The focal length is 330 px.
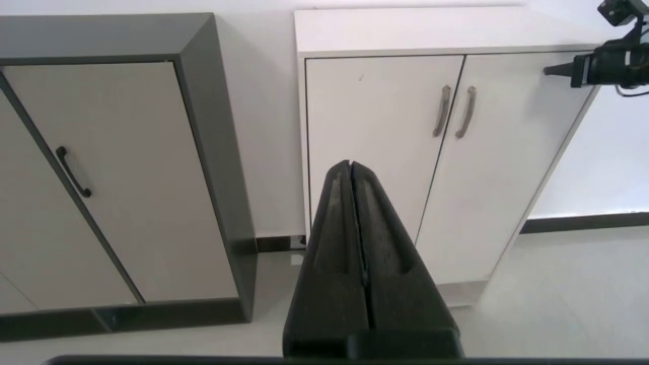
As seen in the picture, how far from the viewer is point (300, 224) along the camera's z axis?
1.122 meters

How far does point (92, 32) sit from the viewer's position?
574 mm

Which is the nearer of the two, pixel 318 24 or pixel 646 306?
pixel 318 24

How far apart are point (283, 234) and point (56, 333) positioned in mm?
708

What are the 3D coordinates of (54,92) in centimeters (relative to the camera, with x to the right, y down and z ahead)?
(-41.0, -14.4, 50.1)

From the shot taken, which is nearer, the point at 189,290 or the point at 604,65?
the point at 604,65

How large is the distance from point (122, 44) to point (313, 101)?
31.9 cm

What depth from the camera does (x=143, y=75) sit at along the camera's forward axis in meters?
0.497

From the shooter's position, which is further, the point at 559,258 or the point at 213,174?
the point at 559,258

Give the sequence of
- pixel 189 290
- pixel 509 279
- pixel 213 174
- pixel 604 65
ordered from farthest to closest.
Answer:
pixel 509 279, pixel 189 290, pixel 213 174, pixel 604 65

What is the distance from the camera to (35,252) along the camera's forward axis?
71.4 cm

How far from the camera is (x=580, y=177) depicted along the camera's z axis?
1.168 meters

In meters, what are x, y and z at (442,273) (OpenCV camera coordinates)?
(0.330, 0.239, 0.914)

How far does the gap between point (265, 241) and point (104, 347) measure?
539 millimetres

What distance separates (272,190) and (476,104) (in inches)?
24.83

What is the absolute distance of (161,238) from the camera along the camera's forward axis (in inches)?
28.34

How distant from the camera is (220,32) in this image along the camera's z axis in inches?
28.63

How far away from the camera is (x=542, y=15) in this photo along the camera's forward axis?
69.5cm

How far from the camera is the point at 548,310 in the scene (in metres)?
1.031

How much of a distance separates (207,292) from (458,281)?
0.693 m

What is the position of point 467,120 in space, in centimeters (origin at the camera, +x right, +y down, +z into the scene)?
(26.1, -12.1, 59.5)

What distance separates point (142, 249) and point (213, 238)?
16.4 cm

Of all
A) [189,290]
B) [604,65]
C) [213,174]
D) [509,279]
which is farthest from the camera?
[509,279]
